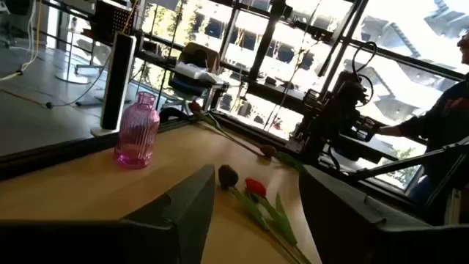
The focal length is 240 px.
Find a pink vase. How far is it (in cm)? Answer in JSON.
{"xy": [141, 117], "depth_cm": 39.5}
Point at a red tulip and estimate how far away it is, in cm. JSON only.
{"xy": [254, 186], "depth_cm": 45.3}
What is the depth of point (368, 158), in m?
1.043
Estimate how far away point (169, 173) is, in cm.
43.8
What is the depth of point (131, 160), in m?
0.407
